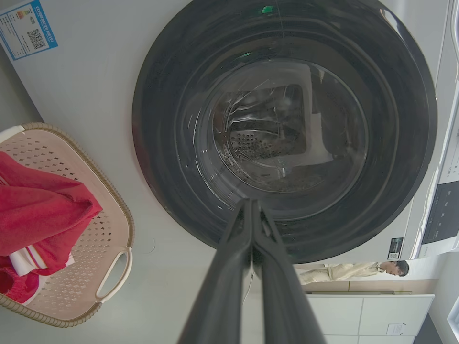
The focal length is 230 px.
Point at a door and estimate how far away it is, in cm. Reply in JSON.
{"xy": [165, 143], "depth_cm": 37.2}
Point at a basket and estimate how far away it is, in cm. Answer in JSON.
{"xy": [114, 209], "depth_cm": 43.4}
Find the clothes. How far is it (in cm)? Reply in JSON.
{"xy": [16, 205], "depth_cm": 29.6}
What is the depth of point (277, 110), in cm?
39.8
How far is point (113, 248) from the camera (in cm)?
44.5
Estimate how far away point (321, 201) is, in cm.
44.3
